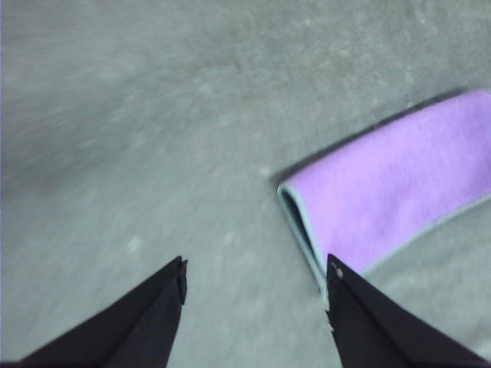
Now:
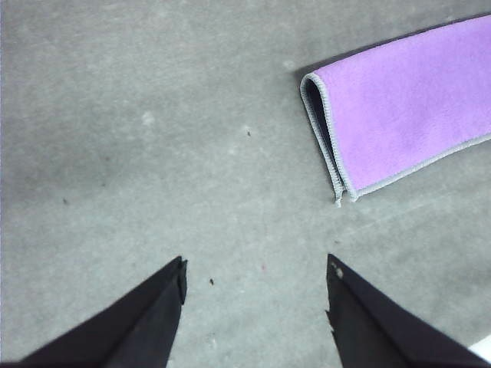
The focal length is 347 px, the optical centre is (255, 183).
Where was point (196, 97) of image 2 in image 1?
[180, 217]
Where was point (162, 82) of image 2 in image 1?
[146, 209]
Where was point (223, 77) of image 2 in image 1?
[204, 193]
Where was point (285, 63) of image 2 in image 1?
[260, 171]
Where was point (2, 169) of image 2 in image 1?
out of view
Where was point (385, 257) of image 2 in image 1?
hidden
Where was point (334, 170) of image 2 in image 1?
[316, 266]
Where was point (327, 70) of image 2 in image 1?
[300, 180]
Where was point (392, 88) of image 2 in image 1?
[362, 185]
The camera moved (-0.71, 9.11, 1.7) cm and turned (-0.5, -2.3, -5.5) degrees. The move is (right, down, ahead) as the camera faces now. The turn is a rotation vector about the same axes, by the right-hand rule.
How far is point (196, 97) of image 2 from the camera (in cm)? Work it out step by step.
Match in image 1: (180, 217)
Lens distortion: small
With the camera's turn undone = (180, 217) rotated by (0.5, 2.3, 5.5) degrees = (192, 207)
Shift in y = 207 - 97 = 110 px
Pixels from centre = 207 - 183 = 24 px
Depth = (focal length · move down - pixels from centre · move ahead) / shift = (347 · 9.11 - 24 · 1.7) / 110 = (3161.17 - 40.8) / 110 = 3120.37 / 110 = 28.4 cm
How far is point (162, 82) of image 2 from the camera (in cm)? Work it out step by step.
Match in image 1: (146, 209)
Lens distortion: small
With the camera's turn undone = (146, 209) rotated by (0.5, 2.3, 5.5) degrees = (159, 196)
Shift in y = 196 - 82 = 114 px
Pixels from centre = 196 - 183 = 13 px
Depth = (focal length · move down - pixels from centre · move ahead) / shift = (347 · 9.11 - 13 · 1.7) / 114 = (3161.17 - 22.1) / 114 = 3139.07 / 114 = 27.5 cm
